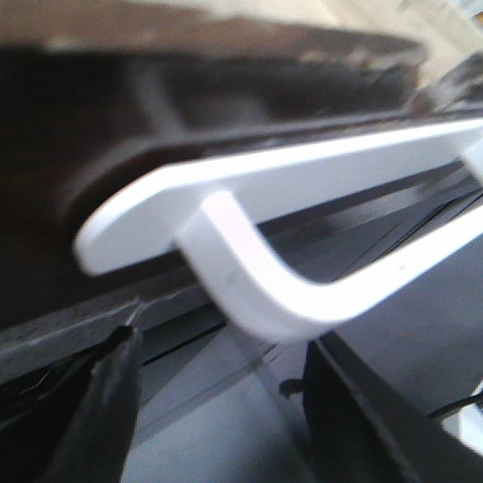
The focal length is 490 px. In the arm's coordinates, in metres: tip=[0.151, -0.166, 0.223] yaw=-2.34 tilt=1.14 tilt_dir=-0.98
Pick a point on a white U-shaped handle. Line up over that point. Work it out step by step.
White U-shaped handle: at (308, 303)
Going straight down, the gripper lands at: (226, 362)
Gap right in the picture ≈ -0.002 m
Gap up in the picture ≈ -0.005 m (measured in the arm's xy plane; from this camera angle, the point appears above the landing spot)
Picture right, in the arm's axes = (cos(yaw), sin(yaw)) = (cos(-2.34), sin(-2.34)) = (-0.696, -0.718)
Picture up, in the arm's axes = (-sin(yaw), cos(yaw)) = (0.718, -0.696)
Move = gap right × picture right + gap up × picture up = -0.002 × (-0.696, -0.718) + (-0.005) × (0.718, -0.696) = (-0.002, 0.005) m
New position = tip + move = (0.151, -0.166) + (-0.002, 0.005) = (0.149, -0.161) m
Length of the move = √((-0.002)² + 0.005²) = 0.005 m
Lined up to begin with (within 0.02 m)? 0.005 < 0.02, so yes
